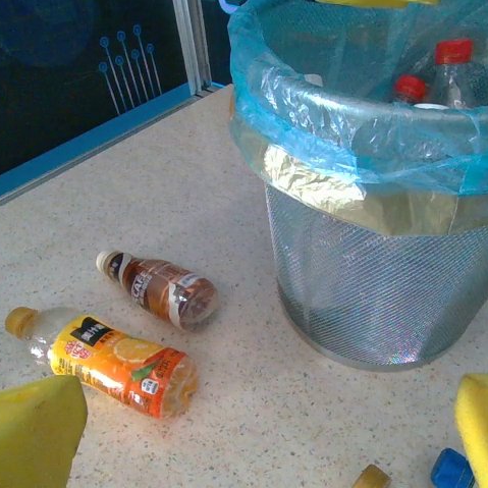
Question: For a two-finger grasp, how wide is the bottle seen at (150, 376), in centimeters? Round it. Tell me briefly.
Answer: Probably around 5 cm.

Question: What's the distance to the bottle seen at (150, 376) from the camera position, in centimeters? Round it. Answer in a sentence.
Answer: The bottle seen at (150, 376) sits about 33 cm away.

